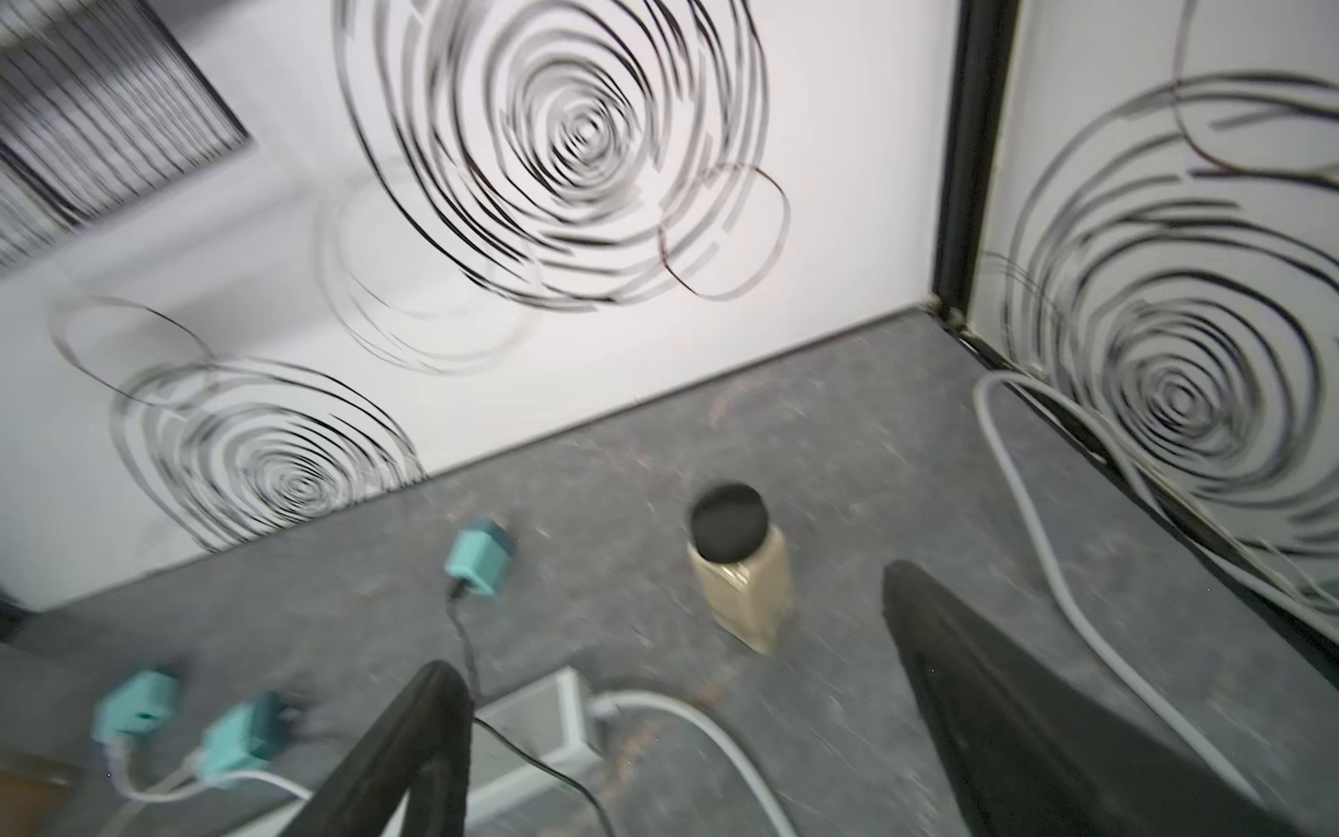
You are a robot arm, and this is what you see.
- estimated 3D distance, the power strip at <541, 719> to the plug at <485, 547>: 159 millimeters
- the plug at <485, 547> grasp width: 48 millimeters
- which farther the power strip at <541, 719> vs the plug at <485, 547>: The plug
